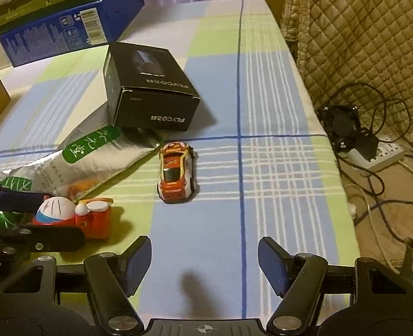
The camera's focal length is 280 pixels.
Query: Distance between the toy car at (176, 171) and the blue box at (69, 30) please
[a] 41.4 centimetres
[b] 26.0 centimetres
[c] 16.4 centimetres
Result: [a]
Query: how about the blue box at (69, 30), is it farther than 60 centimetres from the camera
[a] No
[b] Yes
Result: [a]
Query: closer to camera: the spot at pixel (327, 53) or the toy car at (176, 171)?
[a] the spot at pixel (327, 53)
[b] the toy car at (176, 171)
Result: [b]
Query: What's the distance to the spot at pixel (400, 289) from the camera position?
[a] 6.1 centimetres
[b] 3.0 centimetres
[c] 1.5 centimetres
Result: [a]
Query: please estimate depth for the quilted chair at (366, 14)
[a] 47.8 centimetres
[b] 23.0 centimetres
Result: [a]
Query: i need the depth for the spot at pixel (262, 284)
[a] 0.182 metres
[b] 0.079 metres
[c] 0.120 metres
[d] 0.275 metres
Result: [a]
